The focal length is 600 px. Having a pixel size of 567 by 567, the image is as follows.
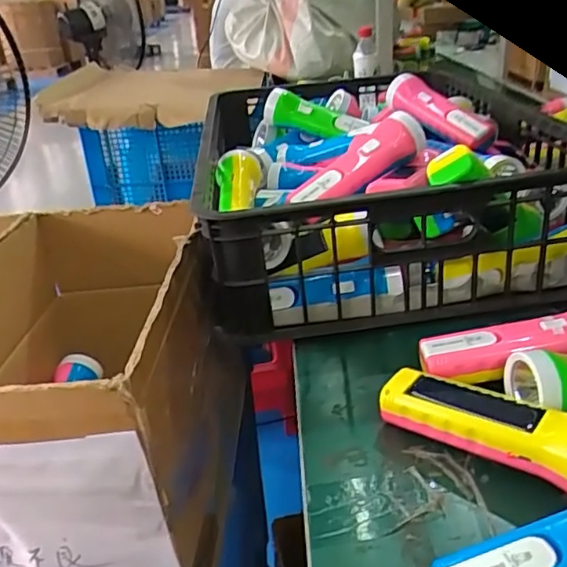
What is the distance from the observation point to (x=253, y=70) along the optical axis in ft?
5.201

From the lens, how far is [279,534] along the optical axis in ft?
3.097

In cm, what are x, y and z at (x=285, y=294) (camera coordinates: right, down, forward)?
(0.2, 1.0, 55.1)

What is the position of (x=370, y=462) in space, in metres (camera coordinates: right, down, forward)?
(0.061, 0.126, 0.420)

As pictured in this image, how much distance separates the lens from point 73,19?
202.5cm

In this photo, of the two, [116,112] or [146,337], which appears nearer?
[146,337]

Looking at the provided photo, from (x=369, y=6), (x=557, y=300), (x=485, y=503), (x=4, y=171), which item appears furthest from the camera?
(x=369, y=6)

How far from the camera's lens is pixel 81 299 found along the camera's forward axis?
75.1cm

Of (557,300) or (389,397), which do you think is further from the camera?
(557,300)

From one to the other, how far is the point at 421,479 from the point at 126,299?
0.471m

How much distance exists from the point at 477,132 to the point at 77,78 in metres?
1.292

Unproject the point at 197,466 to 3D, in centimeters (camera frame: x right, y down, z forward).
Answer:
(-7.1, 15.2, 50.2)

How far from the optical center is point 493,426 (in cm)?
38.0

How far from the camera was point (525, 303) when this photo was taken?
56.1 cm

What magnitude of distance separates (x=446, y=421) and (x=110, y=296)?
48.5cm

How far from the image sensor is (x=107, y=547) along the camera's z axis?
1.468 feet

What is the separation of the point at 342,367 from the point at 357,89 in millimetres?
602

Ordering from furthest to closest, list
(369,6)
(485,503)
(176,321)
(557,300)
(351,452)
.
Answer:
(369,6), (557,300), (176,321), (351,452), (485,503)

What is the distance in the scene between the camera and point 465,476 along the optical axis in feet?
1.297

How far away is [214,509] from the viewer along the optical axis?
21.00 inches

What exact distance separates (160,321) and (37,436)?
11.6 cm

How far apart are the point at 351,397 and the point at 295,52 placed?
3.813 feet
